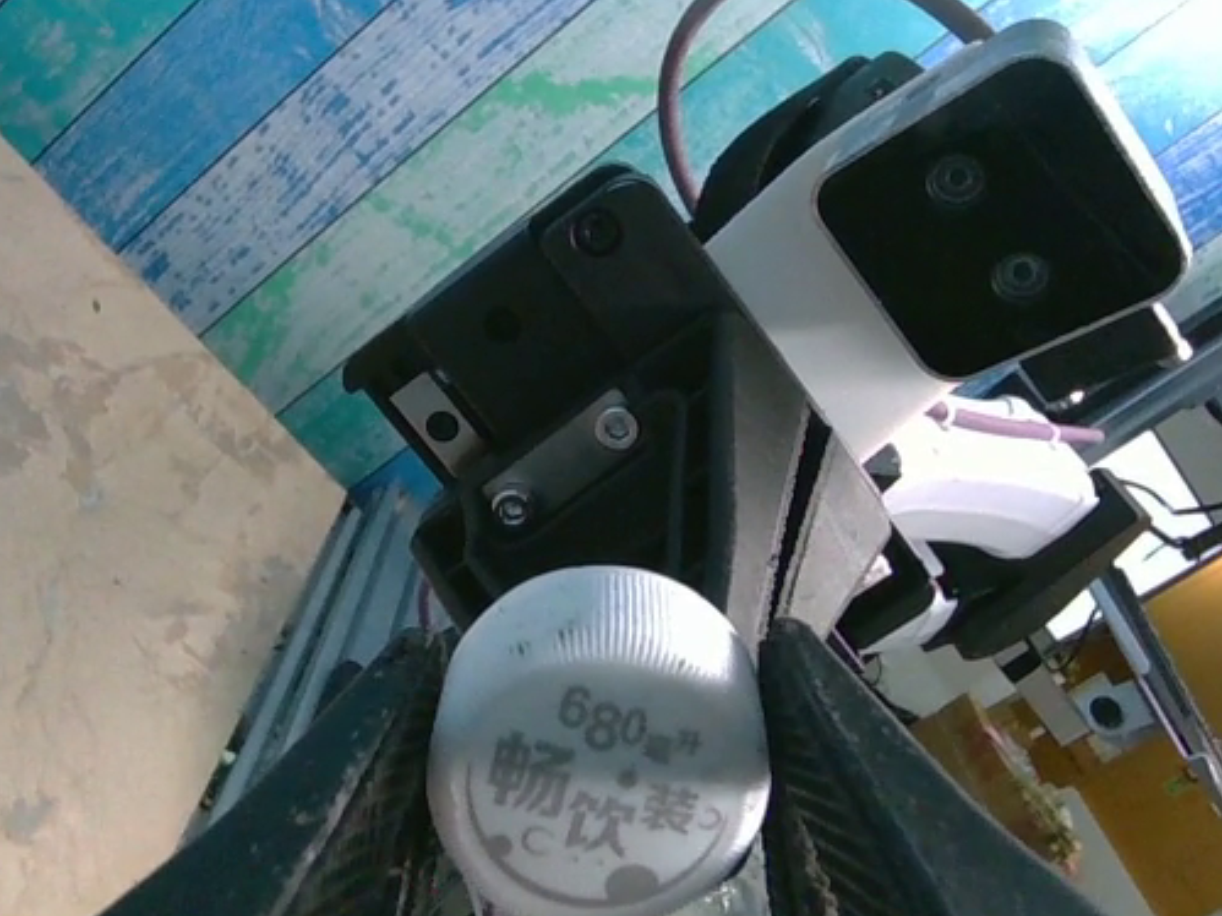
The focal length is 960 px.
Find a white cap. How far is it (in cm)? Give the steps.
Location: (598, 767)
Endpoints: (432, 747), (765, 747)
Size in pixels = 765 - 432 = 333 px
Real size ≈ 2.7 cm
Depth = focal length · real size / size in pixels = 960 · 2.7 / 333 = 7.8 cm
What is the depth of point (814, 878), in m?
0.072
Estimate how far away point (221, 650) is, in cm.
47.9
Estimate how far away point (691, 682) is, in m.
0.077
